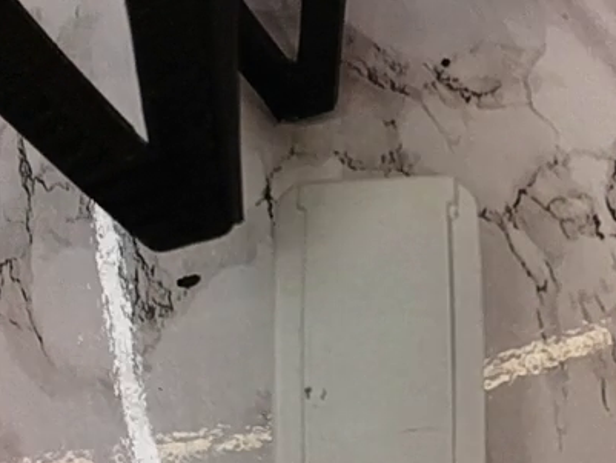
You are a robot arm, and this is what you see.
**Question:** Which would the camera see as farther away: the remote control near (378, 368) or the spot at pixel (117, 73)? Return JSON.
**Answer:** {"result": "spot at pixel (117, 73)"}

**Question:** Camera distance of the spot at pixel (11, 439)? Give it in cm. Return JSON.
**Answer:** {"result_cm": 11.7}

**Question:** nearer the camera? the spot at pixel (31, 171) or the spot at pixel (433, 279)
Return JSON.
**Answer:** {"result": "spot at pixel (433, 279)"}

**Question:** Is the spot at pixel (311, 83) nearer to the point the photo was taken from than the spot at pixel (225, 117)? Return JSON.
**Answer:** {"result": false}

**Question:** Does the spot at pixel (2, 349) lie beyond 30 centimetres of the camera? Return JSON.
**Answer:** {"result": false}

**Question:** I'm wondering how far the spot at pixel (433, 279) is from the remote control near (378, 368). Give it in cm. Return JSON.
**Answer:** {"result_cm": 1.7}

